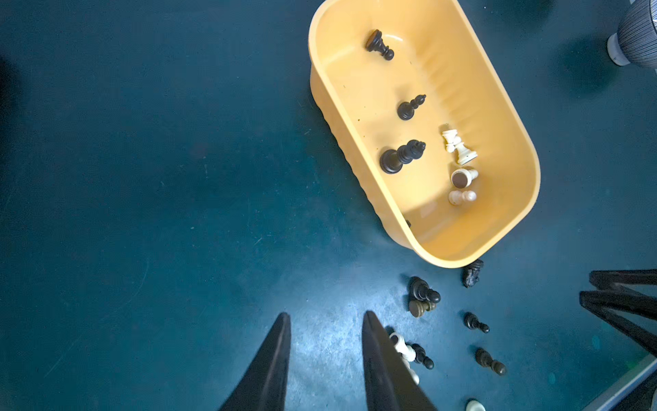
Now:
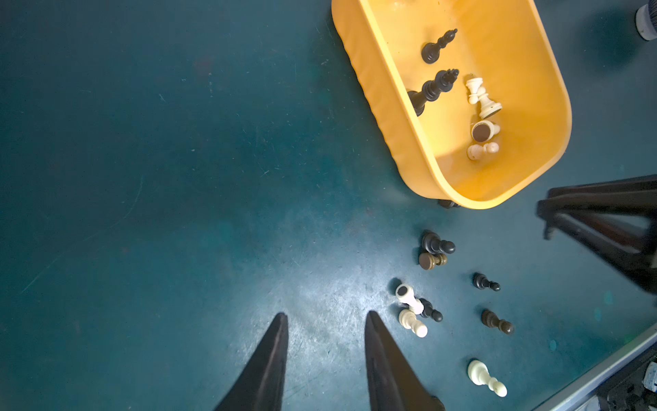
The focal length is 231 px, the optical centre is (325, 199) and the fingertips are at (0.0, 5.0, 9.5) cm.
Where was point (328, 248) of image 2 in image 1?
[321, 305]
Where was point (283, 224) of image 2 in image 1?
[277, 286]
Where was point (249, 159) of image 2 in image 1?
[243, 230]
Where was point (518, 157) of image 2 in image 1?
[497, 203]
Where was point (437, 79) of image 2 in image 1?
[408, 148]
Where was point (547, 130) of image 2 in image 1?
[519, 180]
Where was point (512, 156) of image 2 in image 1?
[490, 202]
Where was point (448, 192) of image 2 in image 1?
[421, 254]
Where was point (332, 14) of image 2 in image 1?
[311, 90]
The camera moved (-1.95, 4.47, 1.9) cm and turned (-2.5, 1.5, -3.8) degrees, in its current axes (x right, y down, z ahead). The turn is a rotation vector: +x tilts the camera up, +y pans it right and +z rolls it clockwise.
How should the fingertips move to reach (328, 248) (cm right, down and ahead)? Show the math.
In image 1: (321, 305)
Lens distortion: small, but non-square pixels can throw off triangulation
Depth by eye: about 21.3 cm
Right of the camera: about 0.3 cm
Down from the camera: about 4.2 cm
Offset = (right, down, depth) - fingertips = (0.3, 4.2, 21.3) - (0.0, 5.0, 9.5) = (0.3, -0.8, 11.8) cm
If I closed now, would that point be between the fingertips? no
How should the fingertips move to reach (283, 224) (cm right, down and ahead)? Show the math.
In image 1: (277, 286)
Lens distortion: small, but non-square pixels can throw off triangulation
Depth by eye: about 20.3 cm
Right of the camera: about -3.7 cm
Down from the camera: about 2.0 cm
Offset = (right, down, depth) - fingertips = (-3.7, 2.0, 20.3) - (0.0, 5.0, 9.5) = (-3.7, -3.0, 10.8) cm
If I closed now, would that point be between the fingertips? no
